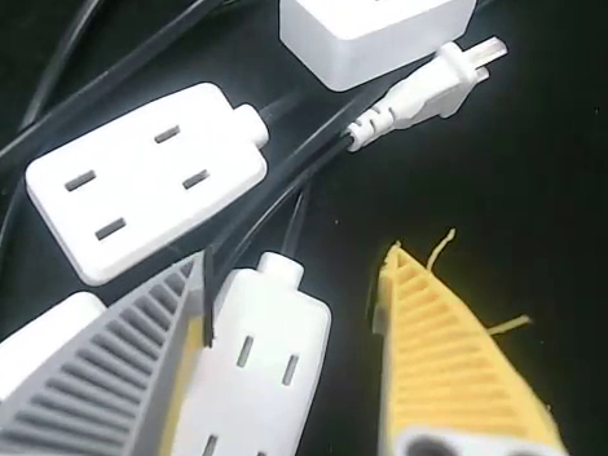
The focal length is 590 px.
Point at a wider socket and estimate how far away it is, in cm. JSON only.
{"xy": [149, 175], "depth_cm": 13.2}
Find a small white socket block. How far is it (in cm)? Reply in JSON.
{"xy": [252, 389], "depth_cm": 13.0}
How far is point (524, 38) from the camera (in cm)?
20.0
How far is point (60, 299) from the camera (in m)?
0.139
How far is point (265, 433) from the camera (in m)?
0.129
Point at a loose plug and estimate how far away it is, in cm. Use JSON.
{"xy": [428, 92], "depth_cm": 16.0}
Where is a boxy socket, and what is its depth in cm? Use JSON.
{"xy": [380, 0], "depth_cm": 14.8}
